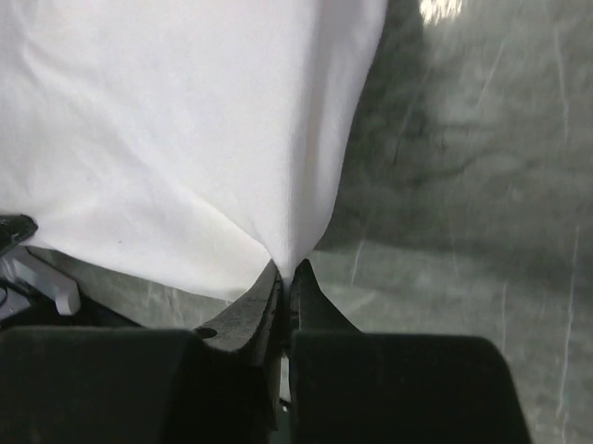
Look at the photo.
(1) How far into the scene is the spot at pixel (x=548, y=408), counting from the camera (mm)?
Solution: The spot at pixel (x=548, y=408) sits about 158 mm away.
(2) How much more depth does the spot at pixel (x=29, y=202) have than the spot at pixel (x=538, y=280) (mm)?
Solution: Around 124 mm deeper.
(3) How far from the spot at pixel (x=204, y=210) is the spot at pixel (x=574, y=192) (mm)?
Solution: It's about 163 mm.
(4) Tell me the distance between the camera and the spot at pixel (x=574, y=192). Report lengths in mm.
Solution: That's 125 mm.
(5) How far from the camera would you say the spot at pixel (x=204, y=210) is (mm)?
Solution: Somewhere near 195 mm.
(6) Between the spot at pixel (x=538, y=280) and the spot at pixel (x=18, y=30), how far is it (mm)?
Solution: About 345 mm.
